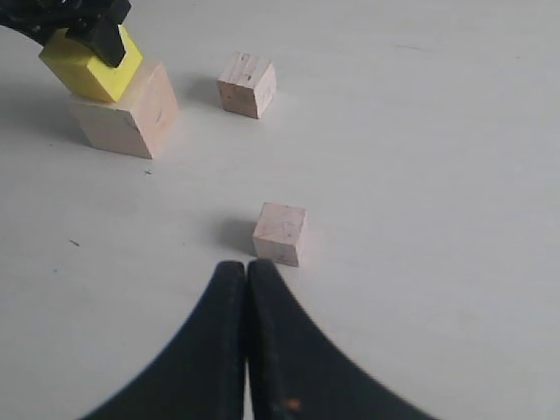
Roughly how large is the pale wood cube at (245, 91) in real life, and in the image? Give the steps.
Real size ≈ 6.7 cm
Edge pixels: (239, 113), (255, 56)
Size in the image = √((255 − 239)² + (113 − 56)²) = 59 px
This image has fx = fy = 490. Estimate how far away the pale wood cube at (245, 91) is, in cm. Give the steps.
Distance from the camera = focal length × real size ÷ size in the image = 490 × 6.7 ÷ 59 = 55.6 cm
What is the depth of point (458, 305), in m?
0.406
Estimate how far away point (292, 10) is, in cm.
68.7
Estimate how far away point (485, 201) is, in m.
0.459
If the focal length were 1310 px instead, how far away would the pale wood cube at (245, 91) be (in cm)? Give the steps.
Distance from the camera = focal length × real size ÷ size in the image = 1310 × 6.7 ÷ 59 = 148.8 cm
